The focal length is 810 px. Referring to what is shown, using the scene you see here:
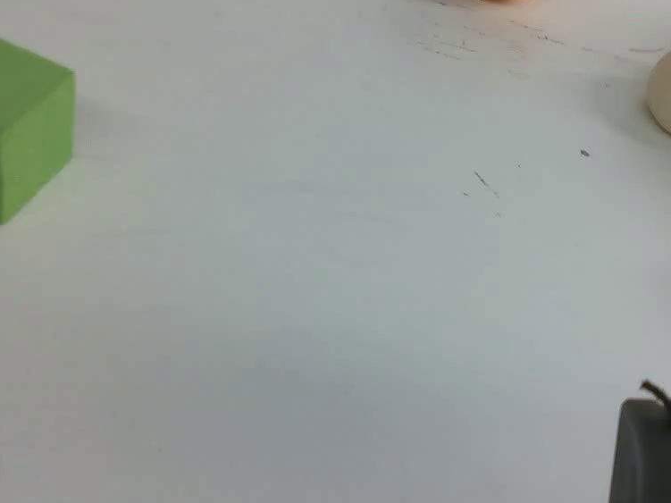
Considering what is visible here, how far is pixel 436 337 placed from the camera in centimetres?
24.6

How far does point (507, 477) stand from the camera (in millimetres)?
218

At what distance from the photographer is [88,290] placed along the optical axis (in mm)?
229

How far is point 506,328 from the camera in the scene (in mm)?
256

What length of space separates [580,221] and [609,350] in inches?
2.42

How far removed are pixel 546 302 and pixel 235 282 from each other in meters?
0.10

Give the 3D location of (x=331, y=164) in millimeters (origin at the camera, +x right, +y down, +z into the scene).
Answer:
(-1, -31, 288)

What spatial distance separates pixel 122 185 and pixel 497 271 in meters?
0.12

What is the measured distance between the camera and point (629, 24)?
1.407 ft

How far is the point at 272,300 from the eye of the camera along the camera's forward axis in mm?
241

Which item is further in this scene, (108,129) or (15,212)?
(108,129)

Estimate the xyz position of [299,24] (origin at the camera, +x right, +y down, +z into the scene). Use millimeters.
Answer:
(-15, -95, 342)

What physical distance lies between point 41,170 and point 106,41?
0.253 ft

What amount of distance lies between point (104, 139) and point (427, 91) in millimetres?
132

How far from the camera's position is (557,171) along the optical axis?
0.32 metres

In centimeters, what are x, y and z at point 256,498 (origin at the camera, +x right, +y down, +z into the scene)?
(-1.9, 6.0, 19.9)

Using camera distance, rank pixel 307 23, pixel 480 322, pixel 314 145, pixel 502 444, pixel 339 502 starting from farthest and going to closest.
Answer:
pixel 307 23, pixel 314 145, pixel 480 322, pixel 502 444, pixel 339 502

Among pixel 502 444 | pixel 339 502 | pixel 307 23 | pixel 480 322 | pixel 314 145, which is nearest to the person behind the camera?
pixel 339 502

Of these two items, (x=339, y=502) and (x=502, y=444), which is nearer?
(x=339, y=502)

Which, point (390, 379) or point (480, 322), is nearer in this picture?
point (390, 379)

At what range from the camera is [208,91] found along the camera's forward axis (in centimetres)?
29.8

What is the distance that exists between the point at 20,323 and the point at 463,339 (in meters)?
0.12

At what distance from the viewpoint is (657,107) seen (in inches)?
14.17
